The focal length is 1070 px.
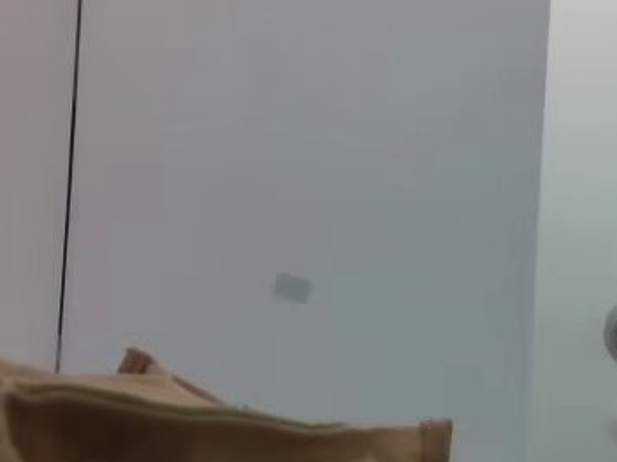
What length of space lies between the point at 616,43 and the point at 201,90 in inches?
43.80

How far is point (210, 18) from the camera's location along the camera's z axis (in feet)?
3.222

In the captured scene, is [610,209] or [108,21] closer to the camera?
[108,21]

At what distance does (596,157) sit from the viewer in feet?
6.122

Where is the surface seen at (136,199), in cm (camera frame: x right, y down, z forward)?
(-15.5, -2.8, 98.5)

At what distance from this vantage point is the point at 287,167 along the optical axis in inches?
37.57

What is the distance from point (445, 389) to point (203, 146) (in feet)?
1.006

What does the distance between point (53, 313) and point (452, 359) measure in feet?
1.237

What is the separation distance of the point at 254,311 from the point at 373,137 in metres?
0.186

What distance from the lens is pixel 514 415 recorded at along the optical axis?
879 millimetres

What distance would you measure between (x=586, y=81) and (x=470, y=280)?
1.080 meters

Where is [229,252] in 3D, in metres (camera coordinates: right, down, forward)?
(-0.070, 0.019, 0.959)

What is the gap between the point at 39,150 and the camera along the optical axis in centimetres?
96.8

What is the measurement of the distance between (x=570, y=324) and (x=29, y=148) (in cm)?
116.9

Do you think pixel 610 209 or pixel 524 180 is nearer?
pixel 524 180

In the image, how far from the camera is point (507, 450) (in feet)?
2.873

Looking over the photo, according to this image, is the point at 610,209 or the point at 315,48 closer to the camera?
the point at 315,48

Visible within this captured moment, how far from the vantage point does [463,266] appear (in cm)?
90.7

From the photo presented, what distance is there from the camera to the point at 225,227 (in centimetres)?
96.3

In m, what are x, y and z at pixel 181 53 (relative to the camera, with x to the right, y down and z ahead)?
(-0.112, -0.158, 0.987)

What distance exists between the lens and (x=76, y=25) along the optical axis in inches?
40.03
